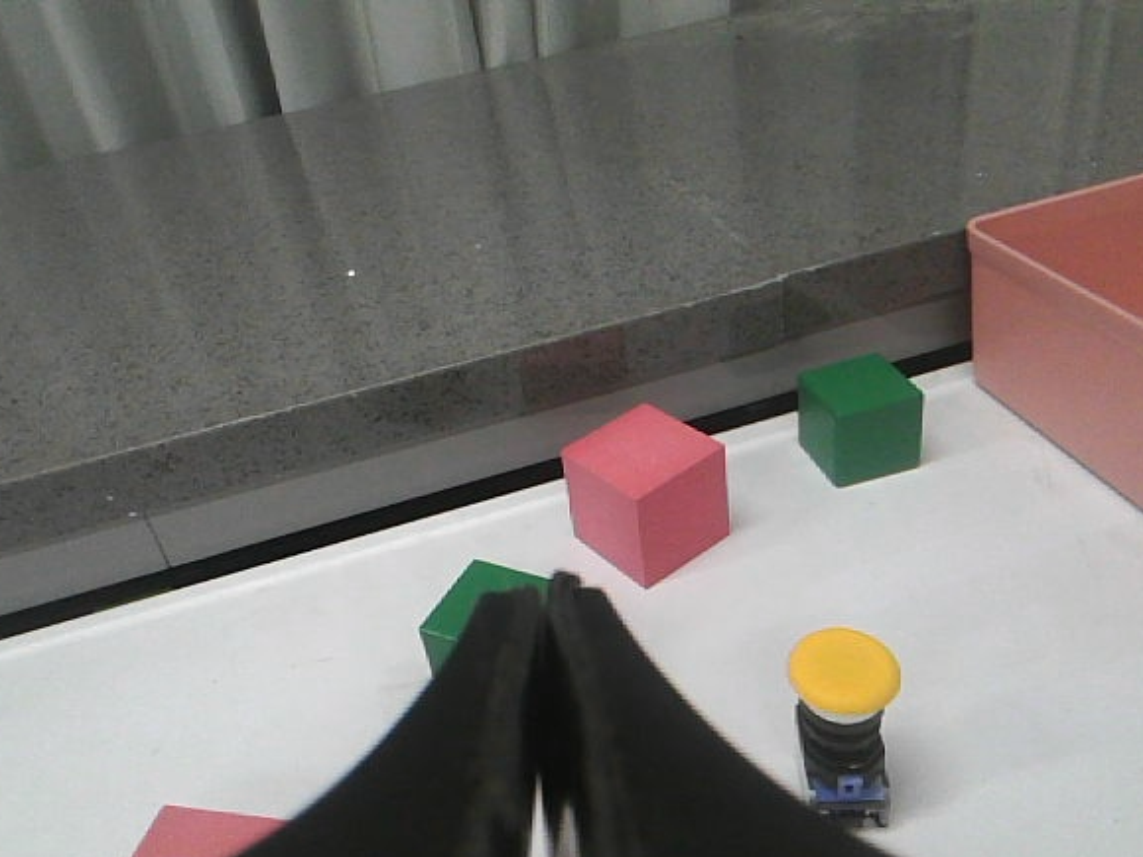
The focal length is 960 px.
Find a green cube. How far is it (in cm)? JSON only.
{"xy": [860, 408], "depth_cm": 50.9}
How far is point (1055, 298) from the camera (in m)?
0.492
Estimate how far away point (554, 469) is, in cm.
58.8
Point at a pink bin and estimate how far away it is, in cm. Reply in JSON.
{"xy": [1078, 294], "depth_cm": 47.2}
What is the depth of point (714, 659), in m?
0.450
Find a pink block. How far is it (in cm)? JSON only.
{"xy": [645, 477], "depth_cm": 47.3}
